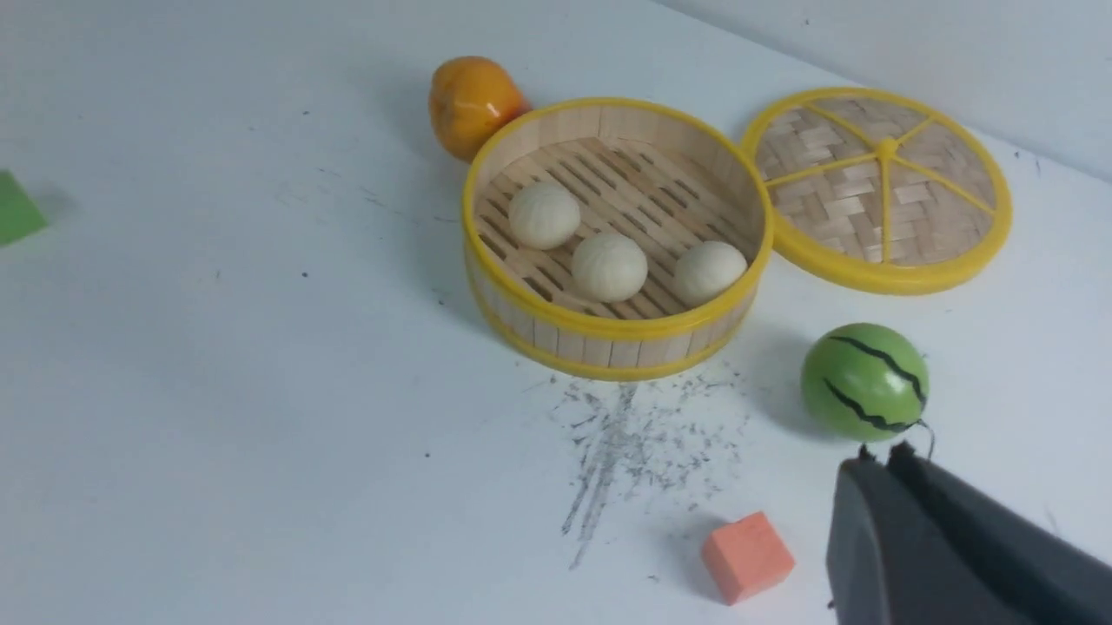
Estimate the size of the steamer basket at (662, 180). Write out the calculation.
True size ≈ 20.9 cm
Opposite edges: (465, 239), (771, 239)
Size in the image = 771 − 465 = 306 px
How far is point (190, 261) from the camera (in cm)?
60.2
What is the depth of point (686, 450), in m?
0.517
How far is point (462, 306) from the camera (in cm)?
58.1
